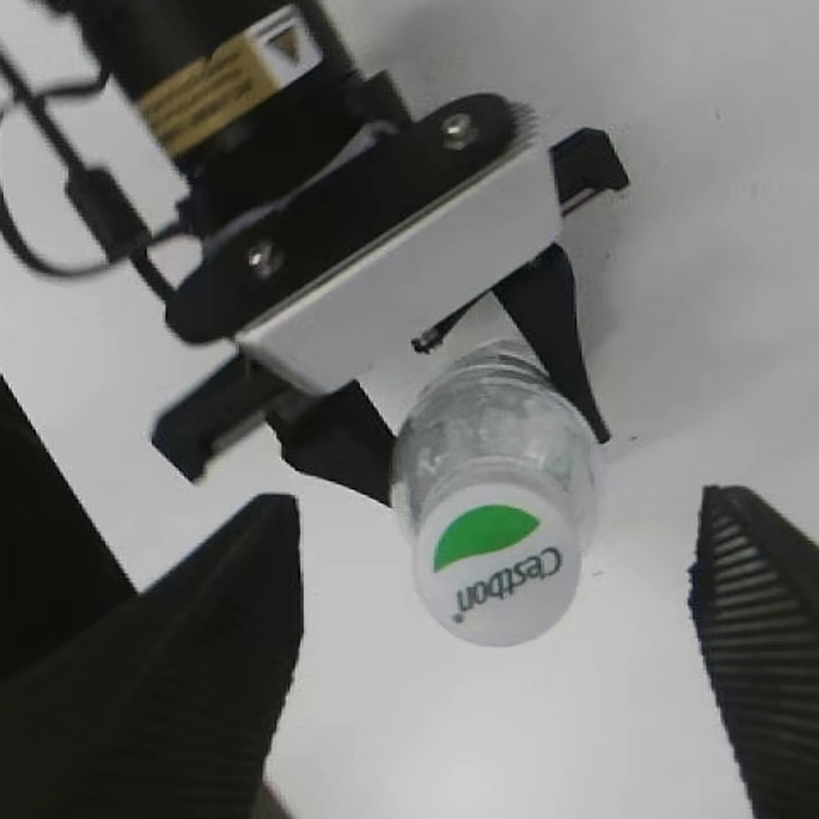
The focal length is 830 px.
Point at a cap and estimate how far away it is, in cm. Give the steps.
Pixel: (499, 550)
Opposite edges: (415, 564), (580, 564)
Size in pixels = 580 - 415 = 165 px
Actual size ≈ 3.0 cm
Distance = focal length · actual size / size in pixels = 830 · 3.0 / 165 = 15.1 cm
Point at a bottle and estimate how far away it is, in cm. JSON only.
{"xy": [495, 478], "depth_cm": 15.4}
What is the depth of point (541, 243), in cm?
17.2
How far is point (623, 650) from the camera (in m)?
0.332
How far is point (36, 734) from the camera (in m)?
0.066
